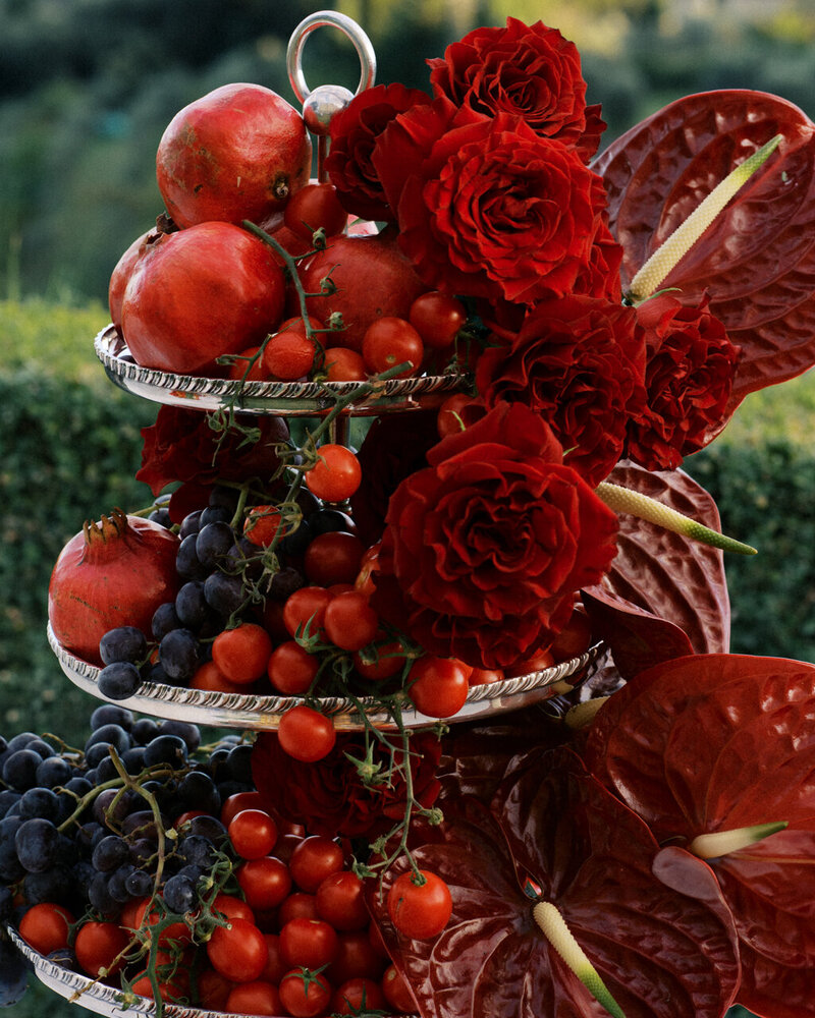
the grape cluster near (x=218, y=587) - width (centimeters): 8.3
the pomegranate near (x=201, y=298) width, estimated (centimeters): 8.4
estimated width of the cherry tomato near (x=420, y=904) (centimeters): 3.1
